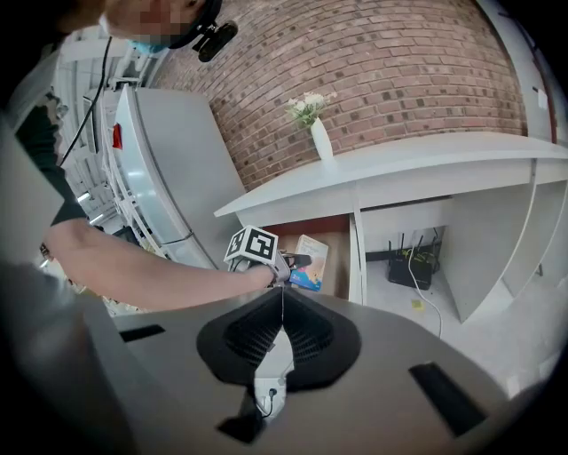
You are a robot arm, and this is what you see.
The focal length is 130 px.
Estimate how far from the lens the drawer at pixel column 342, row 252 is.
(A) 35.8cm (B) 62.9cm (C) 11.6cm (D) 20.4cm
A
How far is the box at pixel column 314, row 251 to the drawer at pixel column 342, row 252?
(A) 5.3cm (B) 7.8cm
B
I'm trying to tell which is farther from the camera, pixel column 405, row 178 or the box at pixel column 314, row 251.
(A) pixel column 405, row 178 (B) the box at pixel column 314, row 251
B
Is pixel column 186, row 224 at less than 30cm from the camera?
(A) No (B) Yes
A
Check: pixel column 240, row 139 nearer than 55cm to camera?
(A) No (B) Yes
A
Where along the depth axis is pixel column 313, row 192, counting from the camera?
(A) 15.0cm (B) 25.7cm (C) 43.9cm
B
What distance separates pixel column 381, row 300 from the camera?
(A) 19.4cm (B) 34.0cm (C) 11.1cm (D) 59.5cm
D
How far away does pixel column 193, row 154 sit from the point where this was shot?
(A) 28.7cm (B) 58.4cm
B
